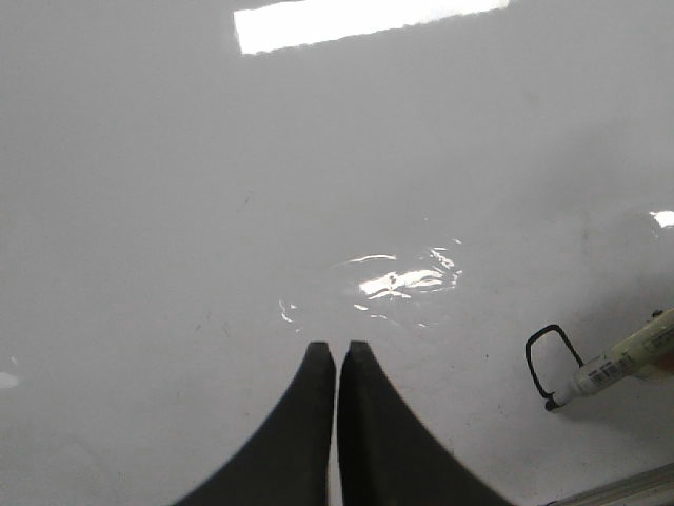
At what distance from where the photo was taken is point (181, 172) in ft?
0.942

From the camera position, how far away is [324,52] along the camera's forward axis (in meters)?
0.310

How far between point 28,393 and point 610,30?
1.300 ft

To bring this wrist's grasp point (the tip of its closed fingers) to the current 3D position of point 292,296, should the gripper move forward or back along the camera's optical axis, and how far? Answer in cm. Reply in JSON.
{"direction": "forward", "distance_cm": 16.6}

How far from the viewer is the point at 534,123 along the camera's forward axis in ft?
1.044

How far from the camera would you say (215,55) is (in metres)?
0.301

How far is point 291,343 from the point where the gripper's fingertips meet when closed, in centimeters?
16.6

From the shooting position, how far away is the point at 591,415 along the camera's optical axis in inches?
11.45

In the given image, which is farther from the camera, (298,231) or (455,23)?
(455,23)

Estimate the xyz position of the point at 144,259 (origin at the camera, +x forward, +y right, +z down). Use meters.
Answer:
(0.277, -0.102, 0.015)

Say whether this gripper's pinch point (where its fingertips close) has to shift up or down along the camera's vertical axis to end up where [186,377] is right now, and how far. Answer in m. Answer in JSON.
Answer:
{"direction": "down", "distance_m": 0.042}

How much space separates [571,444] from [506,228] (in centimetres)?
12.3

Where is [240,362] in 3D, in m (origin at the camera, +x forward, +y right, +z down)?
(0.274, -0.051, 0.068)

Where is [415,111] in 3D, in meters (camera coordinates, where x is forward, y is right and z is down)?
(0.310, 0.047, -0.072)

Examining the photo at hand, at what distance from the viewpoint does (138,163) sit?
285 mm

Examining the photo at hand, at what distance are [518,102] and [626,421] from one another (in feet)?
0.634

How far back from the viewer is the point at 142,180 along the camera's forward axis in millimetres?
284

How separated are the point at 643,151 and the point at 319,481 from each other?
332mm

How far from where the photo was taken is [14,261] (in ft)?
0.884

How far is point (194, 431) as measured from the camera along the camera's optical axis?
10.46 inches

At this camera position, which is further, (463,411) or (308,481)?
(463,411)

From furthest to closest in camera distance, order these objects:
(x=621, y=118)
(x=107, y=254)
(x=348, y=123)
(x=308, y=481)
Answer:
(x=621, y=118) → (x=348, y=123) → (x=107, y=254) → (x=308, y=481)

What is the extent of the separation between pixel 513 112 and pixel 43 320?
0.287 metres

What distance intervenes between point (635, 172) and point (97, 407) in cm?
33.2

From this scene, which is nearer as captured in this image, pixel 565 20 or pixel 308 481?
pixel 308 481

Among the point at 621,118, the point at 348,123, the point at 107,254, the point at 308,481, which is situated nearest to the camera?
the point at 308,481

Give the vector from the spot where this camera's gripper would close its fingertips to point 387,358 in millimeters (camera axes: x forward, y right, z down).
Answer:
(166, 27, 36)
